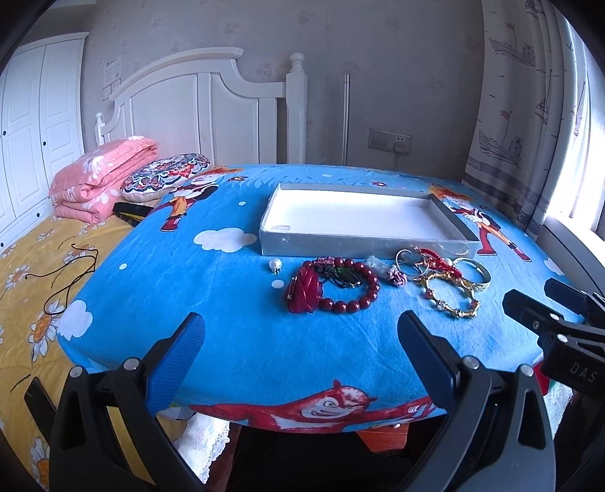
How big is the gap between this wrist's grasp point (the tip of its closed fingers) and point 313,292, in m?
0.062

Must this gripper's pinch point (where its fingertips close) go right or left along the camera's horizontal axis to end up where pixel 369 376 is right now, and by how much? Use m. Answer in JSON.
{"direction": "right", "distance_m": 0.051}

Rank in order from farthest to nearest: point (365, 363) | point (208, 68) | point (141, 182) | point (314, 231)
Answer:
point (208, 68) → point (141, 182) → point (314, 231) → point (365, 363)

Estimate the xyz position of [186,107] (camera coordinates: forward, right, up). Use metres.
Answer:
(0.888, -0.566, 0.693)

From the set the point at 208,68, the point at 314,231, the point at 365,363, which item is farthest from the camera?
the point at 208,68

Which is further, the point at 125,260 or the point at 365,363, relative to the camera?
the point at 125,260

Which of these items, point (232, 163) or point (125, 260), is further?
point (232, 163)

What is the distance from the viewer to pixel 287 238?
0.257 m

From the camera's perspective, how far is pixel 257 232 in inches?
12.54

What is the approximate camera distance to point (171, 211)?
381 mm

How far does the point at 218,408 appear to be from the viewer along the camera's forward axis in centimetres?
13.6

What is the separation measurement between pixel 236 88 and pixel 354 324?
103.0cm

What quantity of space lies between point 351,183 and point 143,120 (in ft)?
4.137

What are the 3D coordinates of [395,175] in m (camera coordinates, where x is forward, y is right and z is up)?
(0.592, 0.262, 0.207)

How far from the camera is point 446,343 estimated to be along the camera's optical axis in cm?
7.3

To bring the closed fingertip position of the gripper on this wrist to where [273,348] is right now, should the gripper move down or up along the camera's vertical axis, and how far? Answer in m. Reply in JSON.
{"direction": "down", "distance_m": 0.044}

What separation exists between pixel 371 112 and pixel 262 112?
0.449 meters

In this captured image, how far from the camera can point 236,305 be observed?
0.208m

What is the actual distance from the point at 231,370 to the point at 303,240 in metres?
0.155

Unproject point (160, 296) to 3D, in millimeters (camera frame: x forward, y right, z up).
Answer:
(210, -149, -50)

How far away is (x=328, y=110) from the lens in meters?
0.832

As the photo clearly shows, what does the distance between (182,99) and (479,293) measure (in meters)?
1.298

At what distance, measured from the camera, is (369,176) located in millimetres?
559

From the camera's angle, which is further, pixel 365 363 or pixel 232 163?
pixel 232 163

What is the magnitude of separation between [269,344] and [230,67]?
3.533 feet

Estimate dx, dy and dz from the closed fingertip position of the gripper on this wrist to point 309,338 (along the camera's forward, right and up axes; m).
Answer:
(0.050, 0.006, -0.038)

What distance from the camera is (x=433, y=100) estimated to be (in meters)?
0.691
